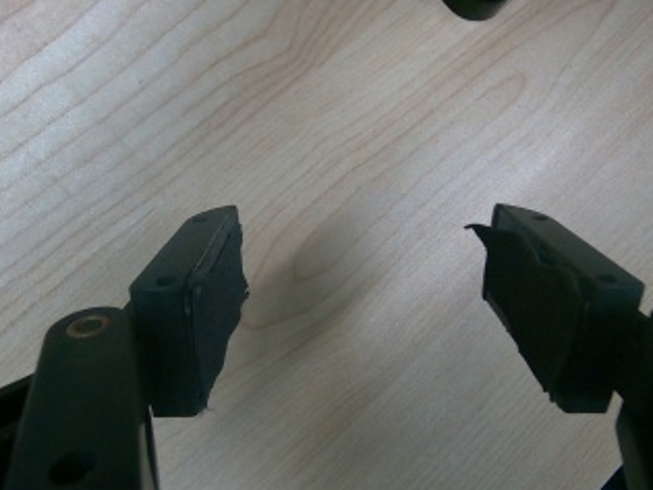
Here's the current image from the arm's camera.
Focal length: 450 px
Question: Guess how far the surface at (647,449) is from the lens. (Unit: cm)
Answer: 6.4

Question: Find out if the surface at (562,67) is farther than 6.8 cm from the camera
Reply YES or NO.
Answer: YES

Question: So how far away from us is the surface at (508,256) in this picture (cm)?
Answer: 9.5

